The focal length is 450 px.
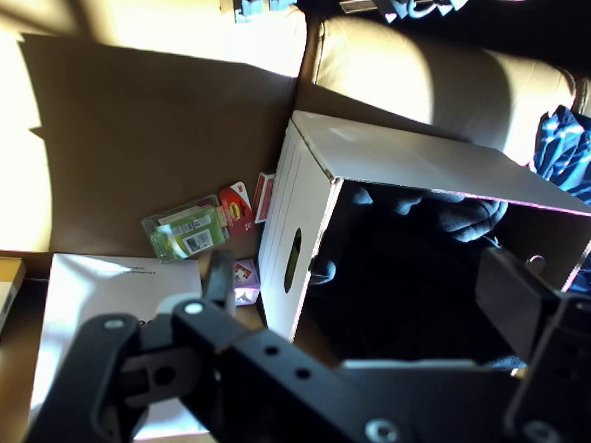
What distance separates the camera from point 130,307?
2.210 ft

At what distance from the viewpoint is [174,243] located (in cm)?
73.4

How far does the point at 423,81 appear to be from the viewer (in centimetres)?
78.1

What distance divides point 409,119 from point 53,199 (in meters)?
0.593

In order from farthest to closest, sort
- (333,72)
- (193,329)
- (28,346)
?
(333,72) > (28,346) > (193,329)

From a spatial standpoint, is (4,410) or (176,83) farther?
(176,83)

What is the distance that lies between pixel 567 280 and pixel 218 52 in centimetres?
60.6

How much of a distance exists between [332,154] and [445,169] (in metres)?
0.168

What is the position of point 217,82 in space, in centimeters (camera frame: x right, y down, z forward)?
(-11.7, -20.8, 67.3)

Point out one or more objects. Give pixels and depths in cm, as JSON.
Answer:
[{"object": "purple box", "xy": [247, 283], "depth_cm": 80.8}, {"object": "jumper", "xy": [401, 271], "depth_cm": 62.4}]

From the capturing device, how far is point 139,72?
0.627m

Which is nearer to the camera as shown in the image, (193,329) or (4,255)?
(193,329)

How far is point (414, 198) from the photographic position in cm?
58.0

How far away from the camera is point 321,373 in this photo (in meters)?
0.086

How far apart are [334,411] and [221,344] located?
3.2 cm

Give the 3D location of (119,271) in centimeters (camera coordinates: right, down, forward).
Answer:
(-28.5, 8.1, 71.8)

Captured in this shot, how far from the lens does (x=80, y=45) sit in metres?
0.589

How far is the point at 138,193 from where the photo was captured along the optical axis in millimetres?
695
